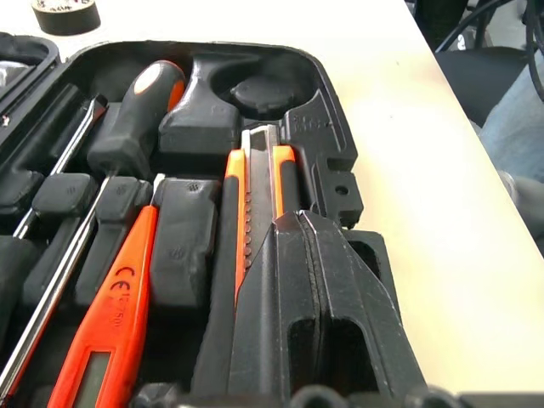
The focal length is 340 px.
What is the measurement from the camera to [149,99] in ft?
0.52

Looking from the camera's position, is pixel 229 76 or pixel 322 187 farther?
pixel 229 76

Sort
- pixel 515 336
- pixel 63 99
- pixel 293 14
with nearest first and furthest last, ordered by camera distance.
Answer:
pixel 515 336 < pixel 63 99 < pixel 293 14

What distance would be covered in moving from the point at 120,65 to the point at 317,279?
192mm

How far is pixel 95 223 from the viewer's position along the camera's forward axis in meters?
0.12

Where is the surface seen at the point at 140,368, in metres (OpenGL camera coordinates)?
(-0.037, -0.046, -0.094)

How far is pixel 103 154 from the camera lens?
133 mm

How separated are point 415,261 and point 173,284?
0.09 metres

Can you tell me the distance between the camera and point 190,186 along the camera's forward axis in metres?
0.13

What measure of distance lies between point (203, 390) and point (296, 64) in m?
0.17

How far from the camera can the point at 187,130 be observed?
5.86 inches

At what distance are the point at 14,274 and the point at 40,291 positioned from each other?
0.033 feet

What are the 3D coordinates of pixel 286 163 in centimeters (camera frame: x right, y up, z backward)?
(0.6, 1.8, -14.0)

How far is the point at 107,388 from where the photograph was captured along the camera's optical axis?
83 mm

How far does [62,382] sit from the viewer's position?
0.271 feet

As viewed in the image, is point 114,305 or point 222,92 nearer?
point 114,305

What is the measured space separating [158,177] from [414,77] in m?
0.20

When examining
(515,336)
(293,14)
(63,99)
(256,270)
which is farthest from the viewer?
(293,14)

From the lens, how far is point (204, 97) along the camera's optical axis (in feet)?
0.55

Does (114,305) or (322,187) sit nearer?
(114,305)

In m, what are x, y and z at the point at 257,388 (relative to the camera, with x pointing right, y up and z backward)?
(-0.002, -0.028, -0.051)

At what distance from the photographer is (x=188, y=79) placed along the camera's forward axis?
0.20m
